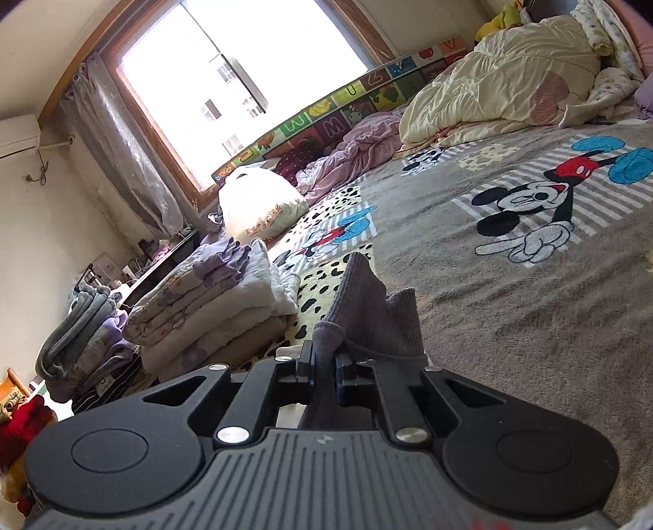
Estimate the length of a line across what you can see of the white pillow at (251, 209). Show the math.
Real size ≈ 33.0 cm
Edge pixels: (227, 234), (283, 178)
Size in pixels = √((283 - 227)² + (234 - 178)²) = 79 px
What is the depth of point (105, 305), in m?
0.493
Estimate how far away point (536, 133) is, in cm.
53.0
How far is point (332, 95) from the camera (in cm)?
144.3
